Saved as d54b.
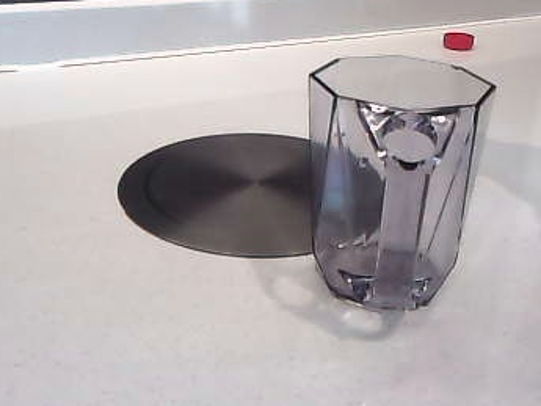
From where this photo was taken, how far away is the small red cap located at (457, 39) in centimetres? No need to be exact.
About 76 cm
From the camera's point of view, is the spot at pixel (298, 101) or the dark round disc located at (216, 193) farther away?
The spot at pixel (298, 101)
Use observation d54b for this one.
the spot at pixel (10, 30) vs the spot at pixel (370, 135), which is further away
The spot at pixel (10, 30)
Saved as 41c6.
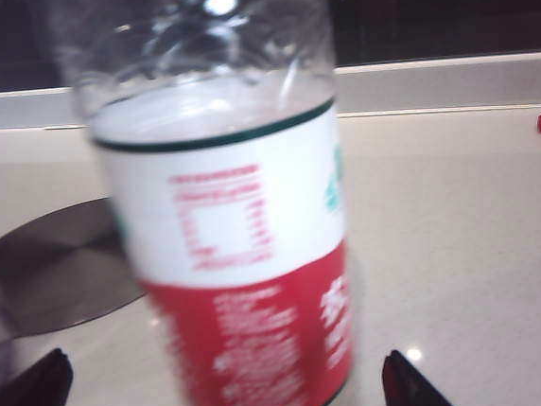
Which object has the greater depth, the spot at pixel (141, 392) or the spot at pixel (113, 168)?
The spot at pixel (141, 392)
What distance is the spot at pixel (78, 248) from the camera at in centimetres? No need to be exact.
About 31 cm
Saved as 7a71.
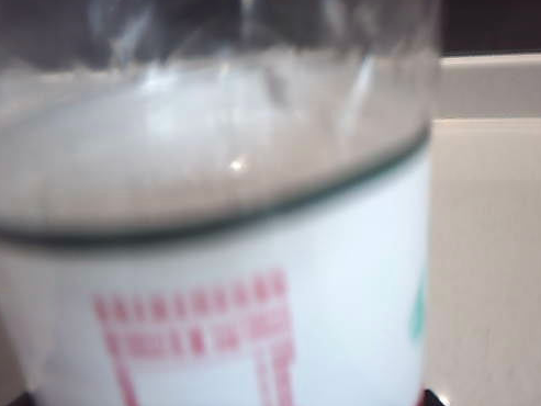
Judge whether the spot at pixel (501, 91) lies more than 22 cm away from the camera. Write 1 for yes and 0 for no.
1
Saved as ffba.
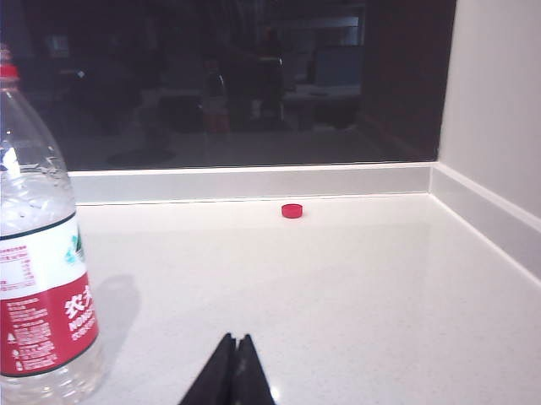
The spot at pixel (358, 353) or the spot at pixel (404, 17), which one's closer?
The spot at pixel (358, 353)
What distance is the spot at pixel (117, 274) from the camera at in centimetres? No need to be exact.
About 42 cm
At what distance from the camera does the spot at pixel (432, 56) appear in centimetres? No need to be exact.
About 59 cm
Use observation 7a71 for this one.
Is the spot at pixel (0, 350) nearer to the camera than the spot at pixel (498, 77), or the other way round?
The spot at pixel (0, 350)
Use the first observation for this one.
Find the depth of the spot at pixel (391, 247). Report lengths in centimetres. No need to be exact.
About 32 cm
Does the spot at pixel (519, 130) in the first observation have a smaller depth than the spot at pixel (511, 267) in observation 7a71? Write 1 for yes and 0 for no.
0
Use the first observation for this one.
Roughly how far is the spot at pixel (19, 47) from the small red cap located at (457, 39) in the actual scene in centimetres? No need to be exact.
About 45 cm
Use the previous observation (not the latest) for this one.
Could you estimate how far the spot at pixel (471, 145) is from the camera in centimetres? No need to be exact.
About 40 cm
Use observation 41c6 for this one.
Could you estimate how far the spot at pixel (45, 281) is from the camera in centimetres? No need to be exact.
About 28 cm
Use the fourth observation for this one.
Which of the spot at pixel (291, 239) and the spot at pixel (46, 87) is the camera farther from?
The spot at pixel (46, 87)
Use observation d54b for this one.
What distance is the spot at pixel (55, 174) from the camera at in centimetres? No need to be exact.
About 45 cm
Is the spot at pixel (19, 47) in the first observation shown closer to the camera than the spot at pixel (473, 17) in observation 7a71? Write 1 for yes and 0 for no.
0
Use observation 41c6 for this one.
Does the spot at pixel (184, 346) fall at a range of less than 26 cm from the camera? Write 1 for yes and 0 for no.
1
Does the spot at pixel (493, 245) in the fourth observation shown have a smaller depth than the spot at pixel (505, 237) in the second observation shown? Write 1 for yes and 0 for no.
0
